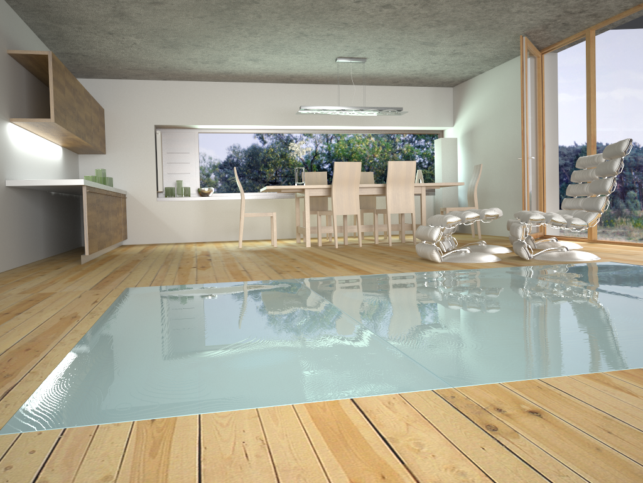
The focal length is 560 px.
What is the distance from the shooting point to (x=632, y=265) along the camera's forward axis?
4.14 m

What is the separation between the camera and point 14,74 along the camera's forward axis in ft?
17.4

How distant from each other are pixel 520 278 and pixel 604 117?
358 centimetres

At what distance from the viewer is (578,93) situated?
1958 centimetres

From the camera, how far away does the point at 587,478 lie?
985 mm

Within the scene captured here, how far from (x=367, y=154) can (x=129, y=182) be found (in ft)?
12.8

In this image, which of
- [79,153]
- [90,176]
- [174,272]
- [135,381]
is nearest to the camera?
[135,381]

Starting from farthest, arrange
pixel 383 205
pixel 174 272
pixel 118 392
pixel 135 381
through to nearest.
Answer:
pixel 383 205 → pixel 174 272 → pixel 135 381 → pixel 118 392

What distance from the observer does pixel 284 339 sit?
208 cm

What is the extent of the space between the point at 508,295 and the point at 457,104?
6875 millimetres

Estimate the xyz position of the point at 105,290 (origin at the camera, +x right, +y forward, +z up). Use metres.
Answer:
(-1.36, 3.49, -0.41)

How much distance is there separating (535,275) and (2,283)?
12.2ft

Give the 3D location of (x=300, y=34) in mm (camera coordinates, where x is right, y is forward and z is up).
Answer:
(-239, 6330, 2156)

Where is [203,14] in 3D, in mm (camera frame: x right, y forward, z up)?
(-1190, 5597, 2108)

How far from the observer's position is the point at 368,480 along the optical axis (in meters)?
1.00

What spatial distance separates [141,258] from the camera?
5.87m

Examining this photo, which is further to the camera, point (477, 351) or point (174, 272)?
point (174, 272)

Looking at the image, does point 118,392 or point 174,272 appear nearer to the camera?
point 118,392

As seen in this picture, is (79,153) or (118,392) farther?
(79,153)

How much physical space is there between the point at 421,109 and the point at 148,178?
453cm

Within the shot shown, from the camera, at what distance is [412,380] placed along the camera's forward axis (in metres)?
1.56

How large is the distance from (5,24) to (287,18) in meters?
2.65

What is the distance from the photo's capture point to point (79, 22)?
18.9 feet
